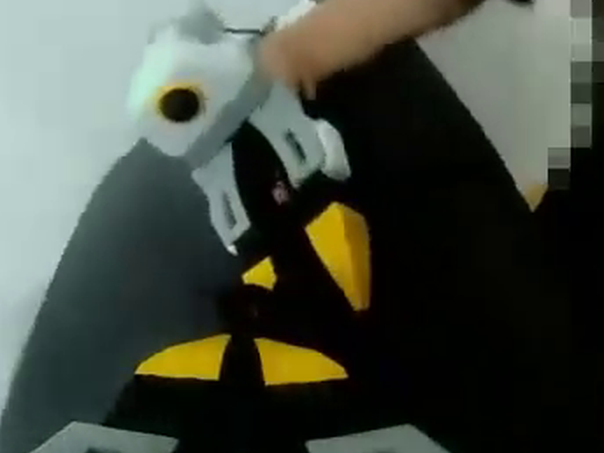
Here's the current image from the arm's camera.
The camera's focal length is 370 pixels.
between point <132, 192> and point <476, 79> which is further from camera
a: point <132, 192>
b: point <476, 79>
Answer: b
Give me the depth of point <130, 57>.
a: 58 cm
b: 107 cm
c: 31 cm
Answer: a
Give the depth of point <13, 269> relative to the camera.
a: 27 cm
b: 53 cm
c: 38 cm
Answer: b
